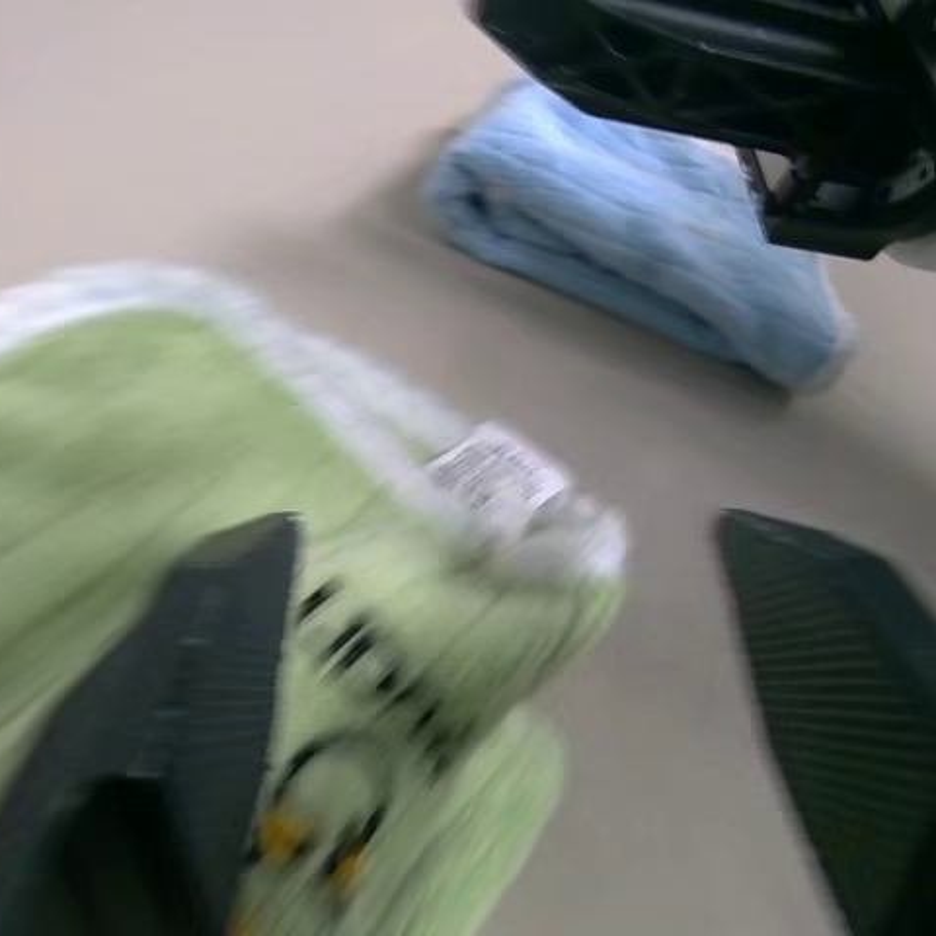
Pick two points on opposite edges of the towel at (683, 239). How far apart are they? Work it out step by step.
Physical size ≈ 15.6 cm
Opposite edges: (452, 142), (839, 305)
Apparent size = sqrt((839 - 452)^2 + (305 - 142)^2) = 420 px
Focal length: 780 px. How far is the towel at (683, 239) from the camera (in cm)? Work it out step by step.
Depth = focal length * physical size / apparent size = 780 * 15.6 / 420 = 29.0 cm
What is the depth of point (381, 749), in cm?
11.1
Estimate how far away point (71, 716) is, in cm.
6.3
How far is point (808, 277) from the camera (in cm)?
28.8
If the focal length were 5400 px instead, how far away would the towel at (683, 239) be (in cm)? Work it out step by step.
Depth = focal length * physical size / apparent size = 5400 * 15.6 / 420 = 200.6 cm
